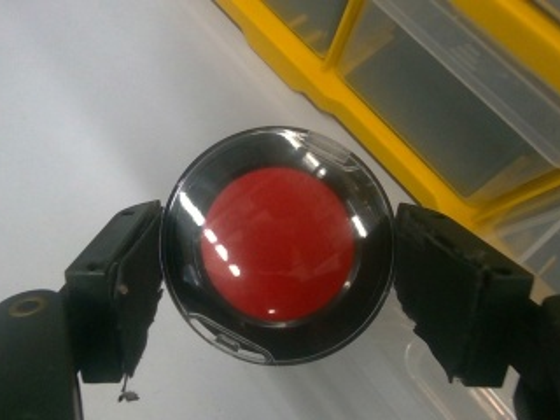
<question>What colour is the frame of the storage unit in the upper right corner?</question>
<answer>Yellow</answer>
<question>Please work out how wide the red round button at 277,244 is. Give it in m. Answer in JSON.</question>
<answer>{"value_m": 0.034}</answer>
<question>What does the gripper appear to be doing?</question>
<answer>It appears to be gripping a round object with a clear cover between its two jaws.</answer>
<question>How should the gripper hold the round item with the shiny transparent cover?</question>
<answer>Grip it gently by opposite sides of its rim so the clear cover doesn't crack or get scratched.</answer>
